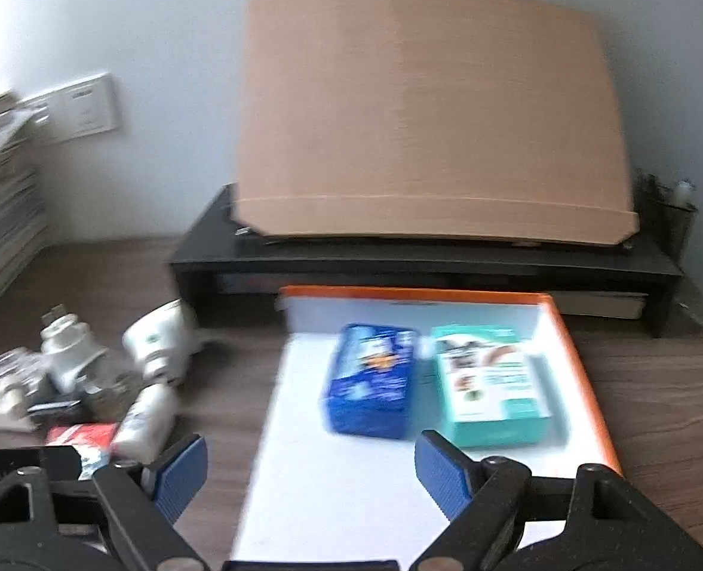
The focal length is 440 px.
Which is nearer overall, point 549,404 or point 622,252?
point 549,404

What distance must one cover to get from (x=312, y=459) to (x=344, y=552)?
0.07 meters

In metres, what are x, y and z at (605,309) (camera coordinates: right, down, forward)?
(0.262, 0.018, 0.405)

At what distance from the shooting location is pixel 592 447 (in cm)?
24.5

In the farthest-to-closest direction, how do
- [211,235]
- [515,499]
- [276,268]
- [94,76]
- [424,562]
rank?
[94,76]
[211,235]
[276,268]
[515,499]
[424,562]

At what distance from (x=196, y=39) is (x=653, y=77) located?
578 millimetres

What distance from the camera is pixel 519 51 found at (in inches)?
15.24

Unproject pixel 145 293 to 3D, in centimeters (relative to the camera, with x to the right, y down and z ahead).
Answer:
(-23.2, 0.6, 46.8)

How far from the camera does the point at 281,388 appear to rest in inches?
13.51

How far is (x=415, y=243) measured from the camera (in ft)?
1.25

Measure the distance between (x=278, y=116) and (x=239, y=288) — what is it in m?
0.18

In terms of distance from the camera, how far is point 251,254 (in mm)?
376

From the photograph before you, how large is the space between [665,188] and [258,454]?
544mm

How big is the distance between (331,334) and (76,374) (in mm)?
224

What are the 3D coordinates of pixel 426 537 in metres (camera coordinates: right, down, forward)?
(0.048, 0.150, 0.235)

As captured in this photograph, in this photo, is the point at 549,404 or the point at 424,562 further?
the point at 549,404

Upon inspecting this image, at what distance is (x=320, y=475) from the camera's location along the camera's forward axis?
276 millimetres

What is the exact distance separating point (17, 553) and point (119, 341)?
1.310 feet

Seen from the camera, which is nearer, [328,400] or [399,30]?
[328,400]

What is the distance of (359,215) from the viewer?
0.38 metres

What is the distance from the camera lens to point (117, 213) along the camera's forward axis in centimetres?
58.5

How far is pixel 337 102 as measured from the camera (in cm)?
39.6

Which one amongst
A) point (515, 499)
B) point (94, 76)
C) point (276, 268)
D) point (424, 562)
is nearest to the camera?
point (424, 562)
